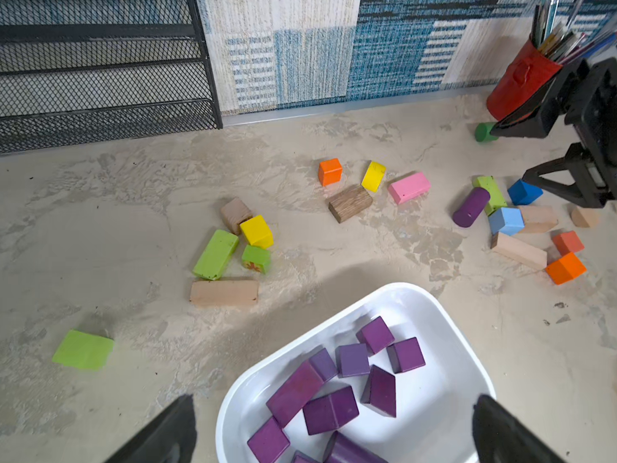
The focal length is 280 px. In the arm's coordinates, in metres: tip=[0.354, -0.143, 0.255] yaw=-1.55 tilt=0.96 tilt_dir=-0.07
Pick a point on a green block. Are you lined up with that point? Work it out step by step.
Green block: at (83, 351)
Going straight down, the gripper lands at: (309, 408)
Gap right in the picture ~ -0.221 m
Gap up in the picture ~ 0.046 m
Picture right, in the arm's axes = (cos(yaw), sin(yaw)) = (cos(-1.55), sin(-1.55)) = (0.021, -1.000)
Picture up, in the arm's axes = (-sin(yaw), cos(yaw)) = (1.000, 0.021)
Move = gap right * picture right + gap up * picture up = -0.221 * (0.021, -1.000) + 0.046 * (1.000, 0.021) = (0.041, 0.222) m
Goal = tip + move = (0.354, -0.143) + (0.041, 0.222) = (0.395, 0.079) m
Distance to move = sqrt(0.041**2 + 0.222**2) = 0.226 m
Lined up (within 0.02 m)? 0.226 >= 0.02, so no
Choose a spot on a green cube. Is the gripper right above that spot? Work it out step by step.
Green cube: at (485, 182)
Going straight down, the gripper lands at: (309, 408)
Gap right in the picture ~ 0.266 m
Gap up in the picture ~ 0.294 m
Picture right, in the arm's axes = (cos(yaw), sin(yaw)) = (cos(-1.55), sin(-1.55)) = (0.021, -1.000)
Picture up, in the arm's axes = (-sin(yaw), cos(yaw)) = (1.000, 0.021)
Move = gap right * picture right + gap up * picture up = 0.266 * (0.021, -1.000) + 0.294 * (1.000, 0.021) = (0.300, -0.260) m
Goal = tip + move = (0.354, -0.143) + (0.300, -0.260) = (0.654, -0.403) m
Distance to move = sqrt(0.300**2 + (-0.260)**2) = 0.397 m
Lined up (within 0.02 m)? 0.397 >= 0.02, so no
